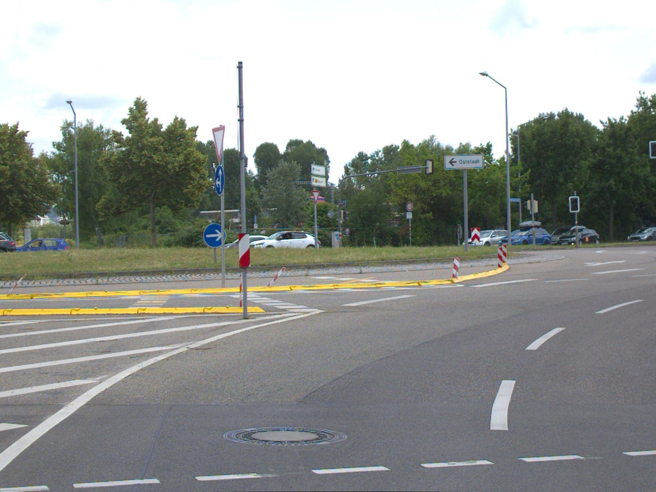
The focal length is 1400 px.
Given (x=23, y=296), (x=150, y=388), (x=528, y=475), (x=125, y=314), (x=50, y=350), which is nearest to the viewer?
(x=528, y=475)

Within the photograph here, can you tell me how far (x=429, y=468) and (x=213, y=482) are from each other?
1393mm

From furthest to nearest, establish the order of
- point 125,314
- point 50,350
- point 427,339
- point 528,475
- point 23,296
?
1. point 23,296
2. point 125,314
3. point 427,339
4. point 50,350
5. point 528,475

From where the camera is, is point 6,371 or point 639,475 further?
point 6,371

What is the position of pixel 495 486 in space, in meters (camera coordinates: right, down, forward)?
(0.95, 1.36, 7.98)

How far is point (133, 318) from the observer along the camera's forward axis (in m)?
20.4

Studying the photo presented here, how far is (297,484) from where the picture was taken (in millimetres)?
8012

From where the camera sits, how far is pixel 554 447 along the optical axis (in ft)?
31.3

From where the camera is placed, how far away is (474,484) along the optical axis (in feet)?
26.6

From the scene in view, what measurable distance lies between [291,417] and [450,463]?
2350 millimetres

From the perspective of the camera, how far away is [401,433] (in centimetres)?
996

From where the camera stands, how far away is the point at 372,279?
101 ft

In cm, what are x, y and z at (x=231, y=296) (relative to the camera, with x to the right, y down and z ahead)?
(-174, 90, 2536)

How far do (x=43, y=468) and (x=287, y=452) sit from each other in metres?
1.55

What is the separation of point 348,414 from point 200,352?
494 centimetres

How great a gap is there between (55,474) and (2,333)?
985 cm

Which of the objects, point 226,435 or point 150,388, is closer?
point 226,435

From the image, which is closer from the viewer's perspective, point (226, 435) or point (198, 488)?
point (198, 488)

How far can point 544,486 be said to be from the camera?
8045 millimetres

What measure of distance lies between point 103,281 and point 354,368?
16.6 metres

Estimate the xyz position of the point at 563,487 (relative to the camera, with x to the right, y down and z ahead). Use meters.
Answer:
(1.34, 1.36, 8.00)

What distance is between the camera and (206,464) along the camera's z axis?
865 cm

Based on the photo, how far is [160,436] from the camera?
31.9 feet
